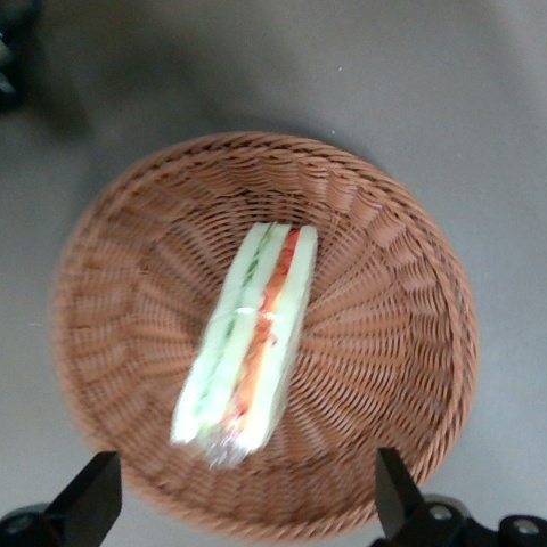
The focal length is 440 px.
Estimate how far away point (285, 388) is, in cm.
29.7
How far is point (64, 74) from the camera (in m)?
0.317
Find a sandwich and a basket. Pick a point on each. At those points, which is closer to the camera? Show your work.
Sandwich: pixel (250, 337), depth ≈ 25.4 cm
Basket: pixel (399, 286), depth ≈ 31.8 cm
Depths: 25.4 < 31.8
Closer: sandwich
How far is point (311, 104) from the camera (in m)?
0.309
